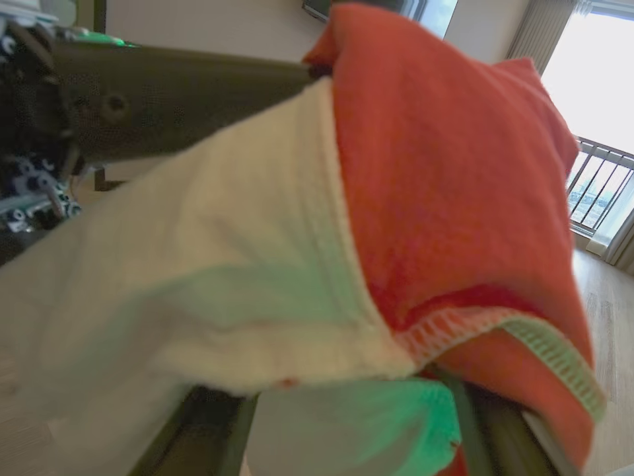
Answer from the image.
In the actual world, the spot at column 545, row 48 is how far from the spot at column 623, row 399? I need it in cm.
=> It's about 324.4cm.
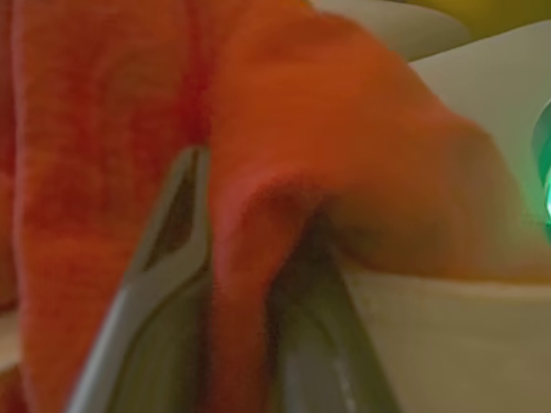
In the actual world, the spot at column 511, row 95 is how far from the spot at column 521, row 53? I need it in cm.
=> It's about 26.3cm.
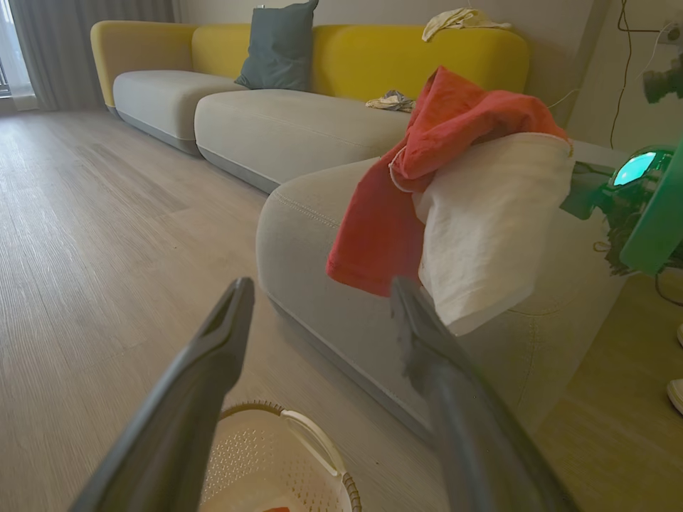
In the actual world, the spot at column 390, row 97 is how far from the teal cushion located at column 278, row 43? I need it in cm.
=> It's about 78.8cm.
